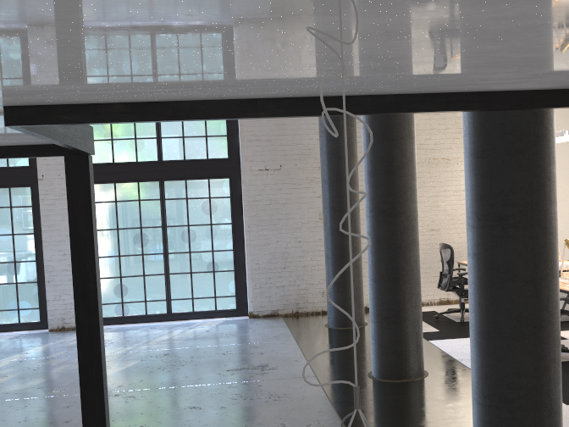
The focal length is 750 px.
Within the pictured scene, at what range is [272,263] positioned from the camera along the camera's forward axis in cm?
1169

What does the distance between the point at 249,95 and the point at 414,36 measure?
46.6 inches

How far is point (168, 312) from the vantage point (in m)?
11.8

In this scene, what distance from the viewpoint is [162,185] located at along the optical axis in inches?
465

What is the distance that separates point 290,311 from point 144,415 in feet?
17.5

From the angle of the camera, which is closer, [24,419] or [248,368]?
[24,419]

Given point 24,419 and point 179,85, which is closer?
point 179,85

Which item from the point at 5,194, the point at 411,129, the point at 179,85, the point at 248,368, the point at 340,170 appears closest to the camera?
the point at 179,85

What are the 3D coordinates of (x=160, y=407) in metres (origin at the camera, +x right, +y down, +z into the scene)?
(-1.13, 1.76, 6.82)

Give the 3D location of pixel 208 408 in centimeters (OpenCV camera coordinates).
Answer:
(-68, 174, 667)

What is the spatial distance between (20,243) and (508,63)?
404 inches

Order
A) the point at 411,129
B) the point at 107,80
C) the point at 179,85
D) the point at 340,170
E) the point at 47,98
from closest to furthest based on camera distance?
1. the point at 107,80
2. the point at 179,85
3. the point at 47,98
4. the point at 411,129
5. the point at 340,170

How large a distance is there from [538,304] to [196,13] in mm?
3082

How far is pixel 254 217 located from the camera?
38.2 feet

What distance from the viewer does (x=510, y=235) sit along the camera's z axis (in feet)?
13.8

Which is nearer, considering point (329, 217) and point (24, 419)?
point (24, 419)

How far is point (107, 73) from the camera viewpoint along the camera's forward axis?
252 centimetres

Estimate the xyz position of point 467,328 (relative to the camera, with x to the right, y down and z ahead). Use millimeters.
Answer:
(2437, 1524, 9847)

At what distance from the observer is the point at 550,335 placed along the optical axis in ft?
13.9

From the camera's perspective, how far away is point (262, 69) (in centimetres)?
258

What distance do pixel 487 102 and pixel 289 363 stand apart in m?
5.45

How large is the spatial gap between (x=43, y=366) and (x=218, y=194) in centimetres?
410

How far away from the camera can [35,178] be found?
11.6 metres
